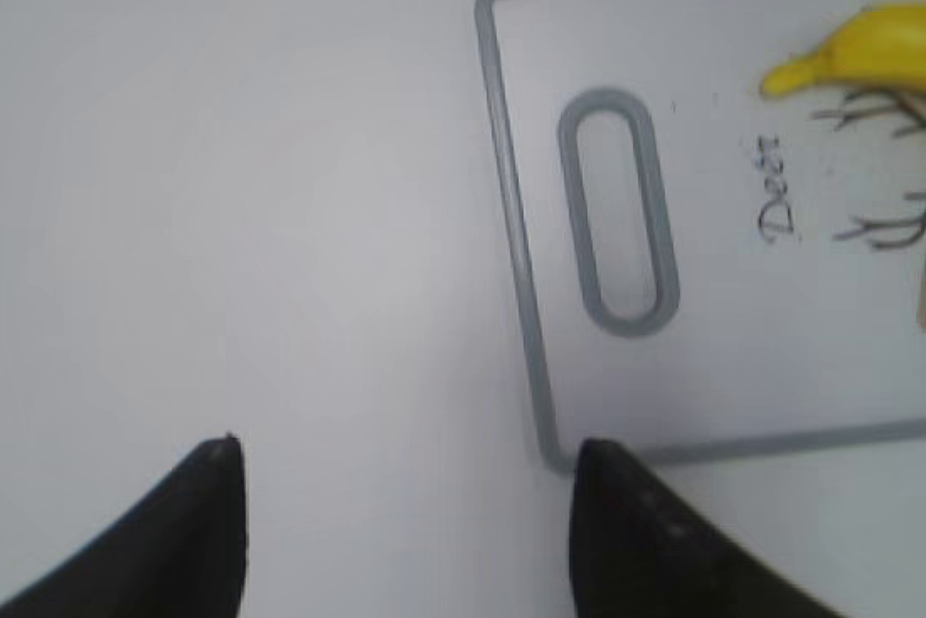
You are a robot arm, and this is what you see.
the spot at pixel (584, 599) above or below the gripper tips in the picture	below
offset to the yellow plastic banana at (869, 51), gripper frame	right: 18.2 centimetres, then up: 4.4 centimetres, then forward: 23.5 centimetres
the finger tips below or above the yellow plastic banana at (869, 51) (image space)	below
